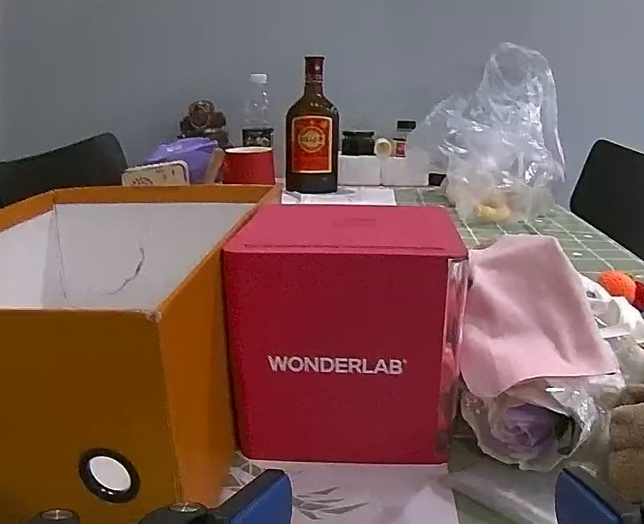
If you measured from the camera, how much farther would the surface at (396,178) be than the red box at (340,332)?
around 829 mm
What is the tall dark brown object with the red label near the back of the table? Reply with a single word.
Bottle
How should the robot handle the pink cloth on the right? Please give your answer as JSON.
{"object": "pink cloth", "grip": "pinch a fold from above", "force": "light", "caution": "lift slowly so the wrapped purple flower beneath it is not dragged or crushed"}
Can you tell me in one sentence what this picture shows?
A cluttered table holds an open orange box, a red WONDERLAB box, a pink cloth, bottles, and some clear plastic bags, with dark chairs and a plain grey wall behind.
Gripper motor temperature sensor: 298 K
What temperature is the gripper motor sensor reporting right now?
It reads 298 K.
